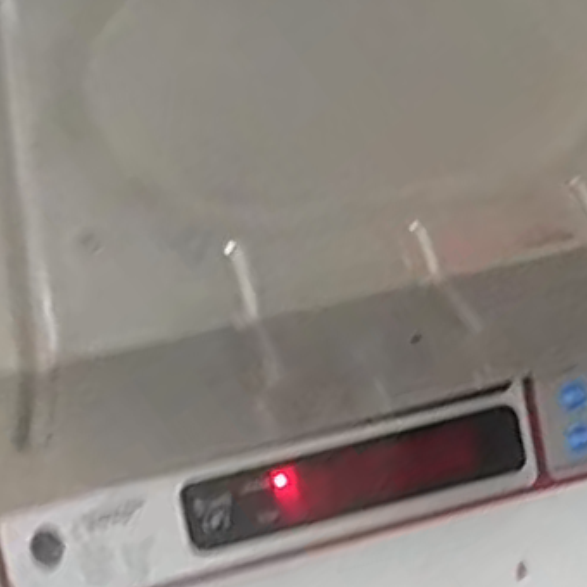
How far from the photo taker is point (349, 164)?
0.426m

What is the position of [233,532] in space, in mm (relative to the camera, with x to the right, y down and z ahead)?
(-23, 93, 413)

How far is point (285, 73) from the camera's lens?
456mm

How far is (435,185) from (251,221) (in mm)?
77

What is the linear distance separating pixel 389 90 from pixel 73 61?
0.442 ft

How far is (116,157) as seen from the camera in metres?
0.428

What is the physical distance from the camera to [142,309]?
0.389 metres

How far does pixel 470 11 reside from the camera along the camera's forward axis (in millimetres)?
478

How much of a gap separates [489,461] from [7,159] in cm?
22.7

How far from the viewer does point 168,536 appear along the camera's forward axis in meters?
0.409

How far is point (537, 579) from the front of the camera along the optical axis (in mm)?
432

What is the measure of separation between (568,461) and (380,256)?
0.119 m

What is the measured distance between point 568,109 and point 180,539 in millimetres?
240

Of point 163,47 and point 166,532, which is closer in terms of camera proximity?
point 166,532

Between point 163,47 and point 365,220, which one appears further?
point 163,47

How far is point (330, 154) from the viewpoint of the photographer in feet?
1.409

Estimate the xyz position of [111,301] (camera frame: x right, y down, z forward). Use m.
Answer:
(-0.066, 0.003, 0.391)

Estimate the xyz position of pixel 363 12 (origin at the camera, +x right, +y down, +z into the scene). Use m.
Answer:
(0.032, -0.130, 0.479)

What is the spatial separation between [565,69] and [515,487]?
0.606 ft

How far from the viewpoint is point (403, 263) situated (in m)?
0.399
